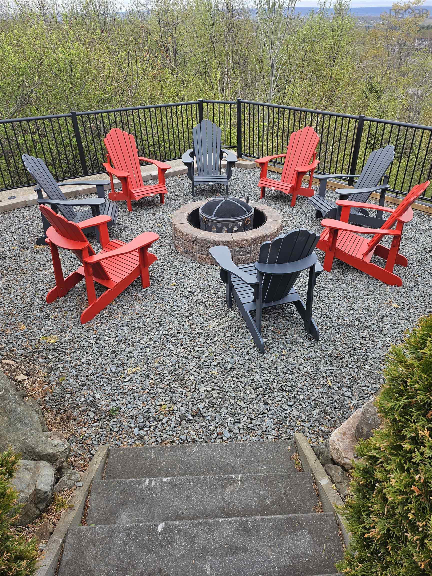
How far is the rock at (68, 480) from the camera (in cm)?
212.9
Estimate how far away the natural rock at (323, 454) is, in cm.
238.8
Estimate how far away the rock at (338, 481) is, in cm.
213.7
